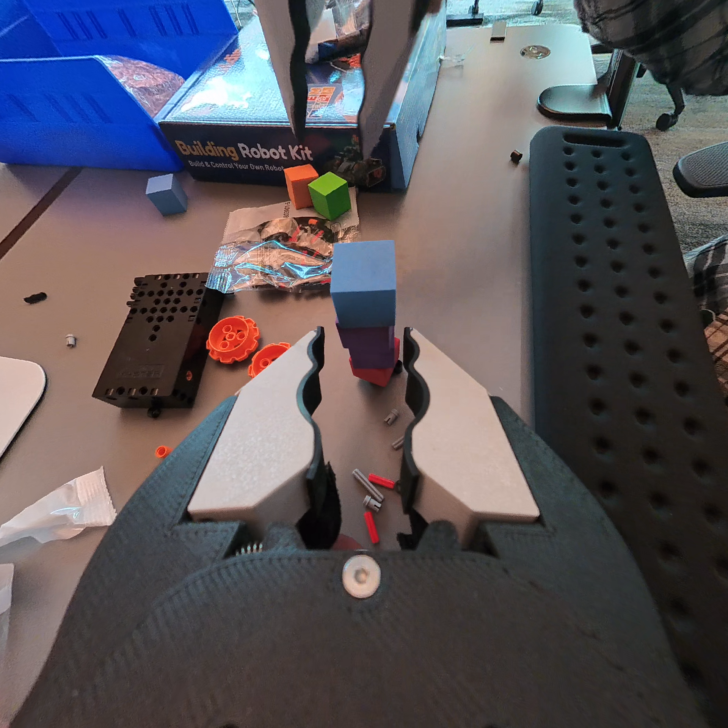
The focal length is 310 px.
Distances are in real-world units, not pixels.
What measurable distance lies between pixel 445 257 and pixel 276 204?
0.569ft

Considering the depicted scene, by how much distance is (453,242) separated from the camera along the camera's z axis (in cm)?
26.3

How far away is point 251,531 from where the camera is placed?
0.063 m

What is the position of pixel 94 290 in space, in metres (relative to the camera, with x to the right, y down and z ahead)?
(-0.245, -0.067, 0.278)

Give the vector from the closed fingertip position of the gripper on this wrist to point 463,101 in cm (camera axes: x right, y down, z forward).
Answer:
(11.5, -28.8, 20.2)

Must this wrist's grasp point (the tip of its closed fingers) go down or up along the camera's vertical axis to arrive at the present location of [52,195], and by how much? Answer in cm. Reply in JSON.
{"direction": "up", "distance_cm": 17.8}

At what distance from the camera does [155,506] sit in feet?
0.207

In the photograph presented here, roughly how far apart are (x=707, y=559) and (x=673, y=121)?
2.083 metres

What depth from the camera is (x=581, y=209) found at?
23.5 cm

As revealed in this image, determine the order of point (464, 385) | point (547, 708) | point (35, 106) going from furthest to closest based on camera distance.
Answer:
point (35, 106)
point (464, 385)
point (547, 708)

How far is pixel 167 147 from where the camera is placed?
320 mm

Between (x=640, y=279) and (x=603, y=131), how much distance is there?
0.170 meters

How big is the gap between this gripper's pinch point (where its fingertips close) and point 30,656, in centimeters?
24.8

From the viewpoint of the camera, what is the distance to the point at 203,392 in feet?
0.732

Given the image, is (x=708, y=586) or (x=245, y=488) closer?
(x=245, y=488)

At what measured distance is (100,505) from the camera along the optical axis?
19.1cm

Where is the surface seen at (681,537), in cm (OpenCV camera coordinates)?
(14.8, 8.1, 14.2)

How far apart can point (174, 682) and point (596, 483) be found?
0.183 metres

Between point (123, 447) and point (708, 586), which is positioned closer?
point (708, 586)

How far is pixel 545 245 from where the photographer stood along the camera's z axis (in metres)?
0.228

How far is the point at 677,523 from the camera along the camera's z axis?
0.145m

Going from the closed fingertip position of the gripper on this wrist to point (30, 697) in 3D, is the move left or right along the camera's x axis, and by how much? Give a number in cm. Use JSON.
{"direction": "left", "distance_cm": 4.5}

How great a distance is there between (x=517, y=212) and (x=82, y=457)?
1.279 ft

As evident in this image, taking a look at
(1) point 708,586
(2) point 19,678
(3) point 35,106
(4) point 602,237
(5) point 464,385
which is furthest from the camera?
(3) point 35,106

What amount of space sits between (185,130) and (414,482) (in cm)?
37.0

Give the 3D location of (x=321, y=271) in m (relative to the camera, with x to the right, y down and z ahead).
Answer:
(-0.034, -0.075, 0.249)

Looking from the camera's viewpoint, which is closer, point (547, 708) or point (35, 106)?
point (547, 708)
